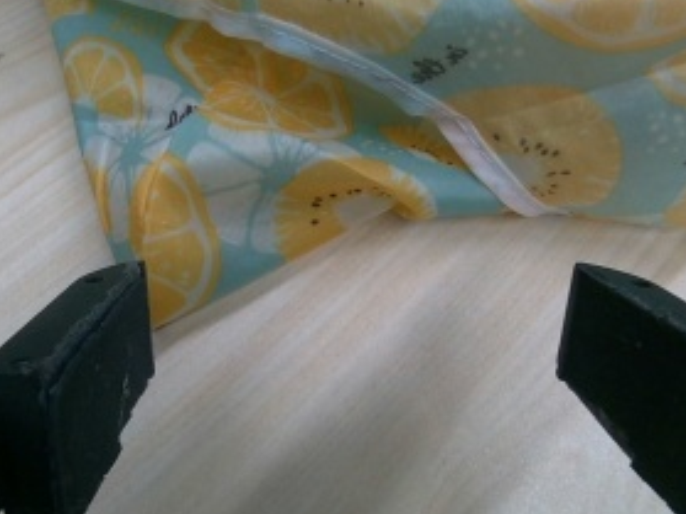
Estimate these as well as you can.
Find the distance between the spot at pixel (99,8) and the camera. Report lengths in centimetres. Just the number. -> 13.4
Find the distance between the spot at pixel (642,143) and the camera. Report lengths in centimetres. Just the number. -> 12.0
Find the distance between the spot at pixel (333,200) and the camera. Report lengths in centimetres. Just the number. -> 13.1
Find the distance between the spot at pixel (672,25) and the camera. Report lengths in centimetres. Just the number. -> 10.2
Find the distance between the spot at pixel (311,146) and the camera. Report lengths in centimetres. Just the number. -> 12.0
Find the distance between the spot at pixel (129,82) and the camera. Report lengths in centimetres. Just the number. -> 12.8
